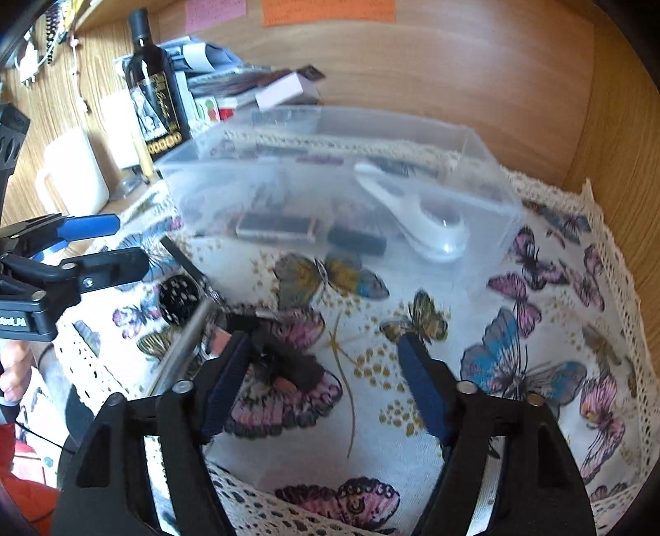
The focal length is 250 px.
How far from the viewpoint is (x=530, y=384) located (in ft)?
0.352

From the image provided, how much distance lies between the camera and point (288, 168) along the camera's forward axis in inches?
5.17

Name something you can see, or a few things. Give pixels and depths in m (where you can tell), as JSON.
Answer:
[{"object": "small mirror", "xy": [186, 342]}, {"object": "dark lighter-like stick", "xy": [357, 241], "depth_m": 0.164}, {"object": "white jug", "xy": [74, 173]}, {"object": "dark wine bottle", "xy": [155, 87], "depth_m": 0.209}, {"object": "clear plastic box", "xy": [215, 165]}]

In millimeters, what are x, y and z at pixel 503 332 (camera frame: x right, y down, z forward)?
(120, 39, 136)

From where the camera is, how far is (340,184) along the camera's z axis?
0.131 m

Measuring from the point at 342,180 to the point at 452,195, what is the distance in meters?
0.058

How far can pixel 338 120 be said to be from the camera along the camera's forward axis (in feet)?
0.831

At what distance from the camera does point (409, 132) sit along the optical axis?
0.247m

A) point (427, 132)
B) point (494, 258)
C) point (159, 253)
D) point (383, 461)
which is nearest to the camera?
point (383, 461)

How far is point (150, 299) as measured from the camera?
0.163 metres

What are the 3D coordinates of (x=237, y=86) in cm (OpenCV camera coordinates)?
(-11.8, -25.6, 26.5)

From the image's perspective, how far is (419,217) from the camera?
0.132 metres

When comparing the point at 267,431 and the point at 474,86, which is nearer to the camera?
the point at 267,431

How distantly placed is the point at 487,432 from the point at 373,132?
0.310 meters

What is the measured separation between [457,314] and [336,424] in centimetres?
10.1

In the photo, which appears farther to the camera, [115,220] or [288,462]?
[115,220]

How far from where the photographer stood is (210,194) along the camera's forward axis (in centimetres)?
16.5

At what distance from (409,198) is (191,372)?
0.155m
